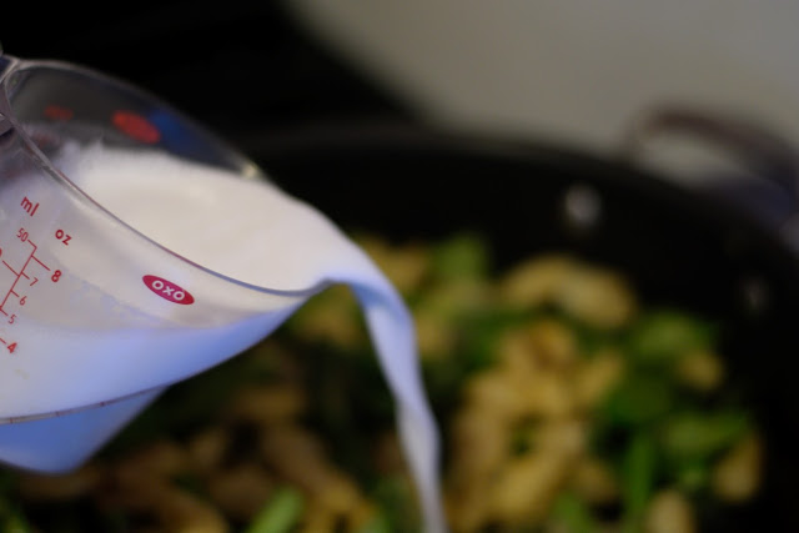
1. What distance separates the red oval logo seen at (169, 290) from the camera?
33.7 cm.
